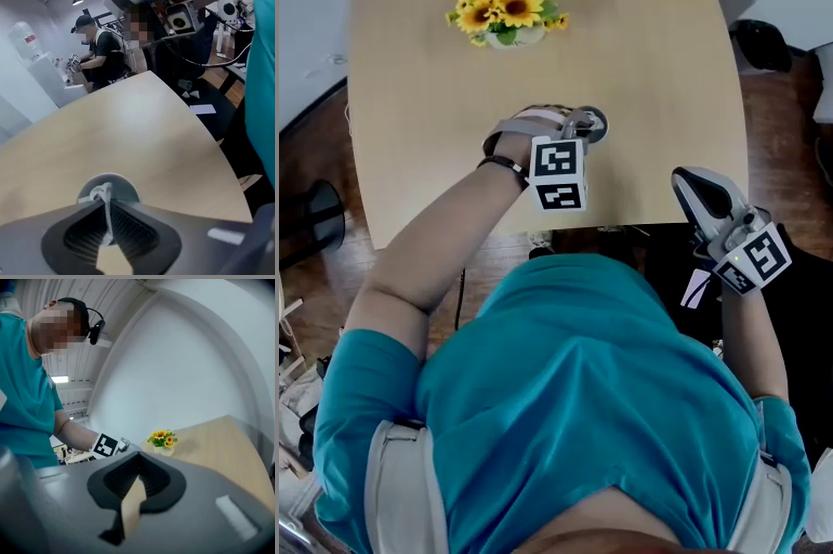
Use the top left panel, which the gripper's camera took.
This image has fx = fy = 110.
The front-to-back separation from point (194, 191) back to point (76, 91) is 46.1 inches.
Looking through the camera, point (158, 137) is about 9.2 inches away.
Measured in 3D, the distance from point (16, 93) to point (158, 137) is 38.9 inches.
